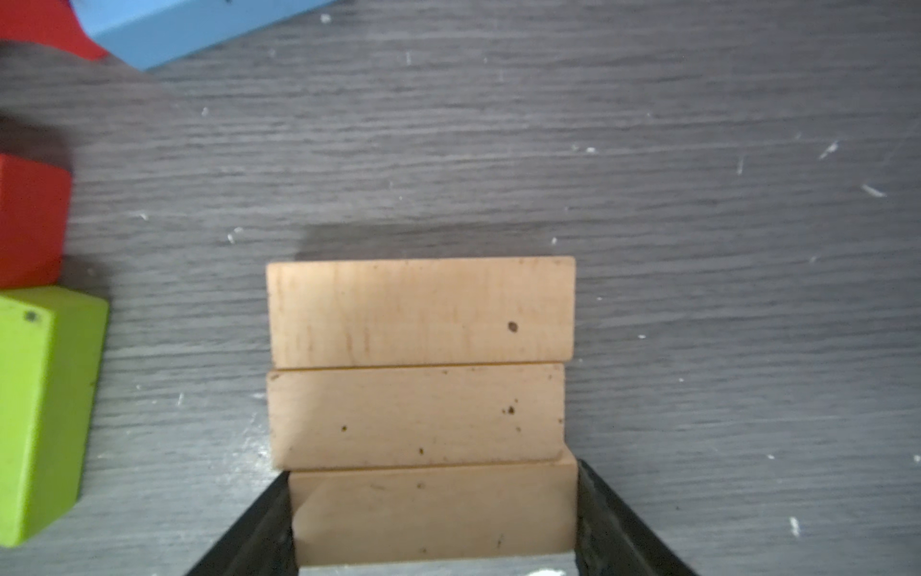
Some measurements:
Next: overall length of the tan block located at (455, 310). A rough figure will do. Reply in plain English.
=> Estimated 7 cm.
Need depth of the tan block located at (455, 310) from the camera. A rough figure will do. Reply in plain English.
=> 7 cm.
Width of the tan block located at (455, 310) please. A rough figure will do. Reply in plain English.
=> It's about 2 cm across.
